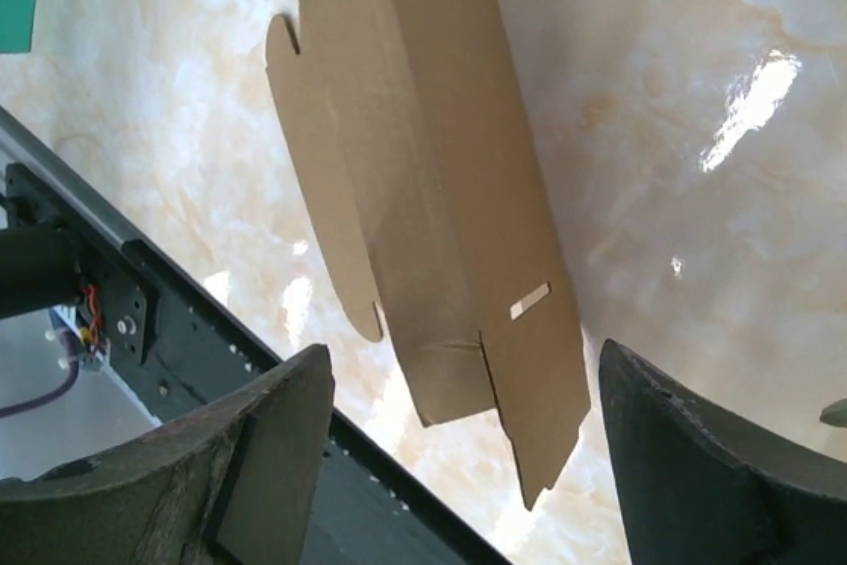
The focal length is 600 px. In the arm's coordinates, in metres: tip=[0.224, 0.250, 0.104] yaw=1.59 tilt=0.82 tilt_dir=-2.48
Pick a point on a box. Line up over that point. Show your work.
Box: pixel (396, 87)
Spot straight below the gripper: (498, 337)
Error right in the image ≈ -0.028 m
Error up in the image ≈ 0.066 m
Image right, in the arm's axes = (cos(yaw), sin(yaw)) = (cos(1.59), sin(1.59)) = (-0.019, 1.000)
Image up, in the arm's axes = (-sin(yaw), cos(yaw)) = (-1.000, -0.019)
Move = error right × image right + error up × image up = -0.028 × (-0.019, 1.000) + 0.066 × (-1.000, -0.019) = (-0.065, -0.029) m
Target = tip + move = (0.224, 0.250) + (-0.065, -0.029) = (0.159, 0.221) m
Distance to move = √((-0.065)² + (-0.029)²) = 0.071 m
Lined up before moving (within 0.02 m)? 0.071 ≥ 0.02, so no
